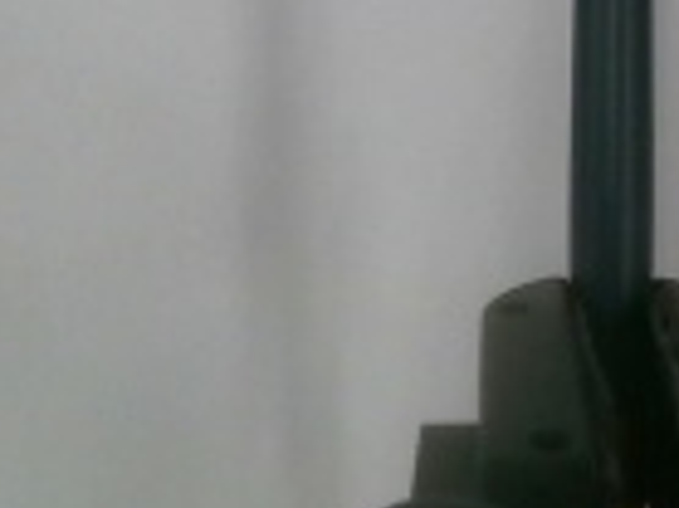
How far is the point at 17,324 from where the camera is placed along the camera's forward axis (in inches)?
6.47

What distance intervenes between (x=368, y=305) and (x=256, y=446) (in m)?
0.027

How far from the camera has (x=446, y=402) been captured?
15.8 centimetres

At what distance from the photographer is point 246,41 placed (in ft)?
0.538

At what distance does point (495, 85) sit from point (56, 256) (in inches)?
2.75

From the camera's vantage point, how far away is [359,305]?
0.527ft

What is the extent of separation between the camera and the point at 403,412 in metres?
0.159

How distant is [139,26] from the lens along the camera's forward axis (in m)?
0.165

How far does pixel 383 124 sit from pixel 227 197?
0.084ft

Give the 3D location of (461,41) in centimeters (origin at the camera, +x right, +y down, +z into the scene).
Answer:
(1.9, -3.2, 16.1)

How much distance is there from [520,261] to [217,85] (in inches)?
2.06

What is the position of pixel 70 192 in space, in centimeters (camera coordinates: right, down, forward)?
(-3.8, -0.9, 16.5)

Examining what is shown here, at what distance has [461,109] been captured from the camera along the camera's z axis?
0.161 m

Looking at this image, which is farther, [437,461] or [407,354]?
[407,354]

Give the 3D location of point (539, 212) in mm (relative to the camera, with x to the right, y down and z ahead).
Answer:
(31, -6, 159)

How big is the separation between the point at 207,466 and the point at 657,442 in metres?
0.090

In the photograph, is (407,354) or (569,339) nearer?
(569,339)

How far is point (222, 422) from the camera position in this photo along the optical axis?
0.529ft

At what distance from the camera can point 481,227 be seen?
160 millimetres

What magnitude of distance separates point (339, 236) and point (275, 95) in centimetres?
2.3
